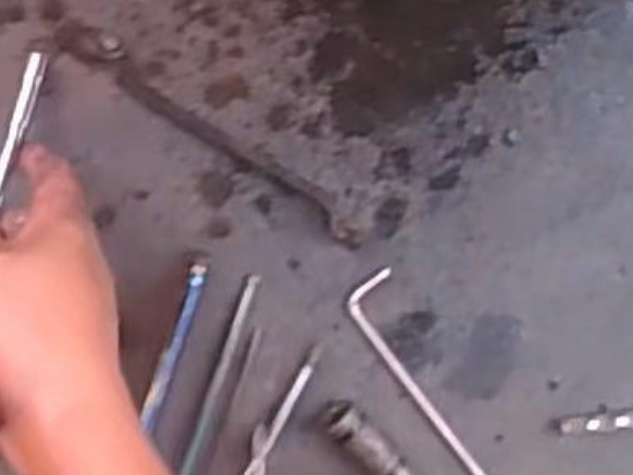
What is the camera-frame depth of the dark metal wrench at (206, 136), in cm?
53.4
